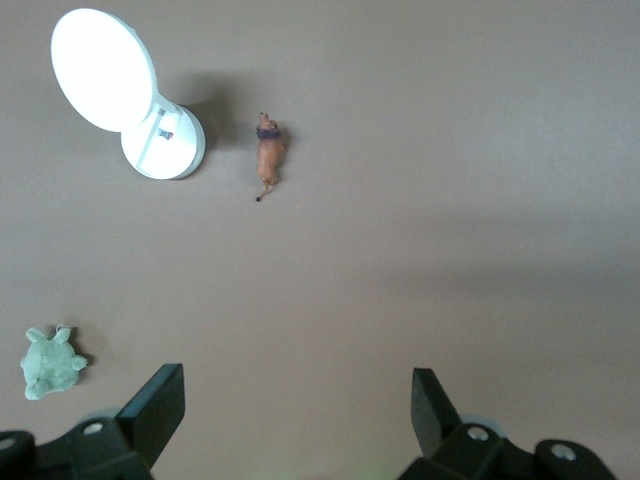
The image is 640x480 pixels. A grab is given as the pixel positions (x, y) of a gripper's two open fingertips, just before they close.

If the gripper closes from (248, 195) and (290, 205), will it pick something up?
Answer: No

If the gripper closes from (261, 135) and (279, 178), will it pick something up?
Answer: No

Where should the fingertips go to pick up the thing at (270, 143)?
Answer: [[253, 152], [286, 156]]

